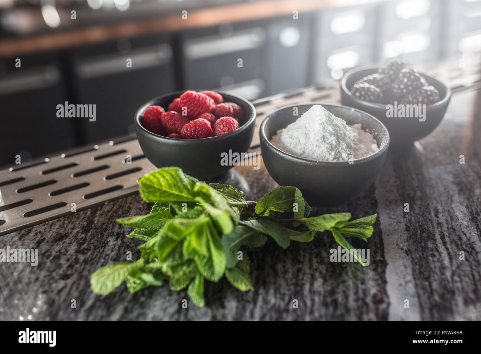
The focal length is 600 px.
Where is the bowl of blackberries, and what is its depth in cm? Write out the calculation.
Location: (397, 99)
Opposite edges: (342, 78), (442, 117)
Size in the image = √((442 − 342)² + (117 − 78)²) = 107 px
Real size ≈ 9.4 cm
Distance from the camera = focal length × real size ÷ size in the image = 600 × 9.4 ÷ 107 = 52.7 cm
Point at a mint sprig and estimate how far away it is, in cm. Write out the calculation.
Location: (213, 234)
Opposite edges: (92, 275), (375, 215)
Size in the image = √((375 − 92)² + (275 − 215)²) = 289 px
Real size ≈ 19.5 cm
Distance from the camera = focal length × real size ÷ size in the image = 600 × 19.5 ÷ 289 = 40.5 cm
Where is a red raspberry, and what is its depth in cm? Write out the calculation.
Location: (196, 103)
Opposite edges: (180, 100), (215, 107)
Size in the image = √((215 − 180)² + (107 − 100)²) = 36 px
Real size ≈ 2.9 cm
Distance from the camera = focal length × real size ÷ size in the image = 600 × 2.9 ÷ 36 = 48.3 cm
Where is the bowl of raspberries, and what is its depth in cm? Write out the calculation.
Location: (195, 130)
Opposite edges: (136, 132), (254, 127)
Size in the image = √((254 − 136)² + (132 − 127)²) = 118 px
Real size ≈ 9.3 cm
Distance from the camera = focal length × real size ÷ size in the image = 600 × 9.3 ÷ 118 = 47.3 cm
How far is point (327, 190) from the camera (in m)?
0.438
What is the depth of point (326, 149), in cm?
44.2
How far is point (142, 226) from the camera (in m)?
0.417
